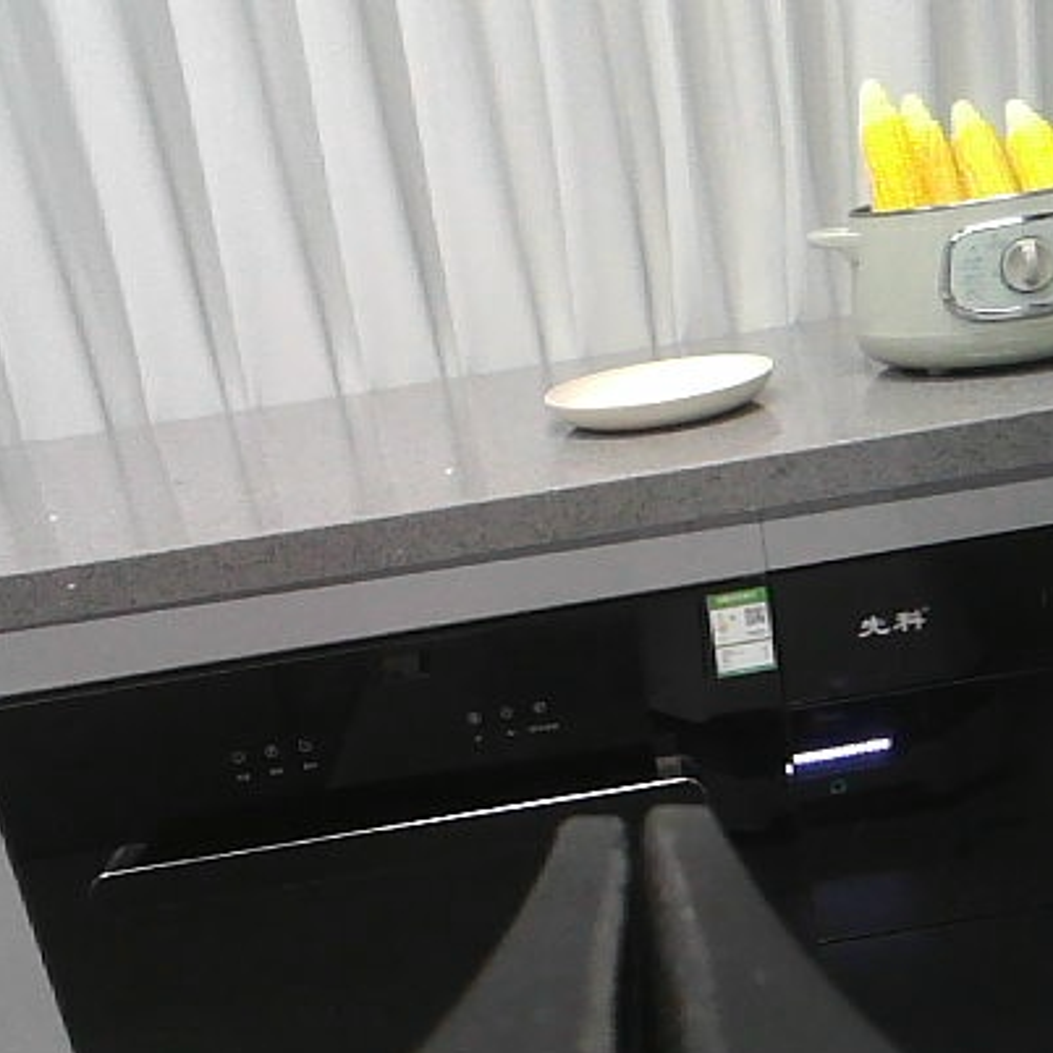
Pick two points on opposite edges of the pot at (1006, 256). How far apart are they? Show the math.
True size ~ 12.6 cm
Edge pixels: (996, 198), (1024, 361)
Size in pixels = sqrt((1024 - 996)**2 + (361 - 198)**2) = 165 px
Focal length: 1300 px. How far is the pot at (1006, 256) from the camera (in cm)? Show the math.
Depth = focal length * true size / size in pixels = 1300 * 12.6 / 165 = 99.3 cm
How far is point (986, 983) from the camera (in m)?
1.069
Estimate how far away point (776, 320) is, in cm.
153.5
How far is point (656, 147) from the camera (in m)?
1.472
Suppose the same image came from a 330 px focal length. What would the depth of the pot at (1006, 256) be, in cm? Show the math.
Depth = focal length * true size / size in pixels = 330 * 12.6 / 165 = 25.2 cm
